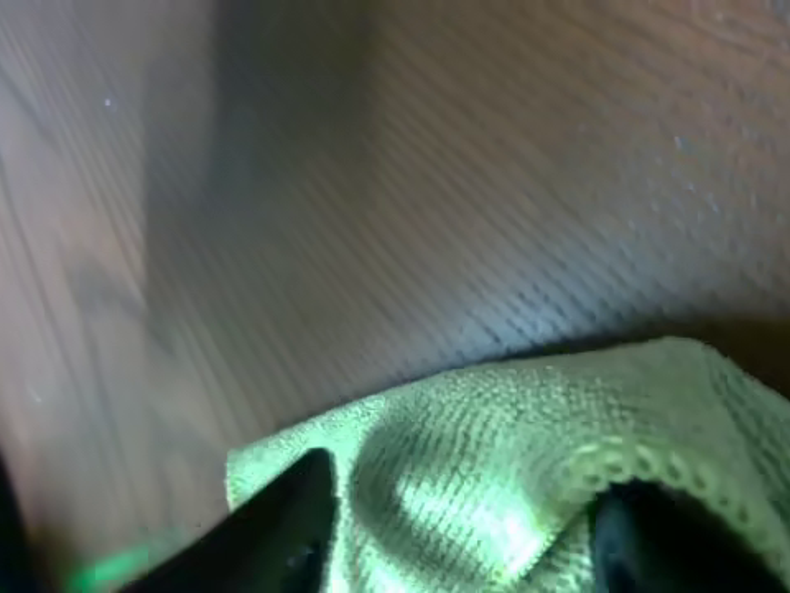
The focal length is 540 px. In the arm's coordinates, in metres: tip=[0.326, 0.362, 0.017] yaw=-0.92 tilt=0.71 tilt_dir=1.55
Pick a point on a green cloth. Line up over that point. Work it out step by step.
Green cloth: at (481, 452)
Spot straight below the gripper: (459, 489)
Error right in the picture ≈ 0.003 m
Error up in the picture ≈ 0.006 m
Picture right, in the arm's axes = (cos(yaw), sin(yaw)) = (cos(-0.92), sin(-0.92)) = (0.606, -0.796)
Picture up, in the arm's axes = (-sin(yaw), cos(yaw)) = (0.796, 0.606)
Move = error right × picture right + error up × picture up = 0.003 × (0.606, -0.796) + 0.006 × (0.796, 0.606) = (0.007, 0.001) m
Goal = tip + move = (0.326, 0.362) + (0.007, 0.001) = (0.333, 0.363) m
Length of the move = √(0.007² + 0.001²) = 0.007 m
Lined up before moving (within 0.02 m)? 0.007 < 0.02, so yes
